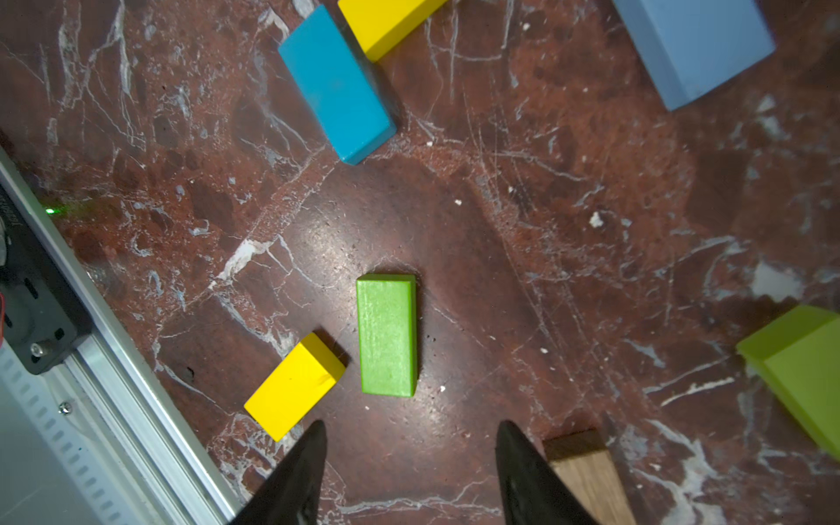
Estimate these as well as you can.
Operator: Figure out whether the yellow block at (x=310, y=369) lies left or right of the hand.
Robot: Left.
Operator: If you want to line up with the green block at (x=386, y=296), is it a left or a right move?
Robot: Left.
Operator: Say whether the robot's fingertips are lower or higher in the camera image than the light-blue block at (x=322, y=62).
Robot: Lower.
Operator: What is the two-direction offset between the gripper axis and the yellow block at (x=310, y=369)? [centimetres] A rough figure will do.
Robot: Left: 6cm, down: 4cm.
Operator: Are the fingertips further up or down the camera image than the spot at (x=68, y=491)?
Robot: Up.
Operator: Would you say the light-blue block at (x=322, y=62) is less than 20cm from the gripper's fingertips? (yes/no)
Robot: Yes.
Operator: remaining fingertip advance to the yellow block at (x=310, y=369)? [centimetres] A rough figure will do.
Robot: 6cm.
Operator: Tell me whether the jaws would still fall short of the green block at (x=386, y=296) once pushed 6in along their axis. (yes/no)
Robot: No.
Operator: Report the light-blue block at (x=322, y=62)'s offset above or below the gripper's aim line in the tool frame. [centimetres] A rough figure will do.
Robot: Up: 10cm.
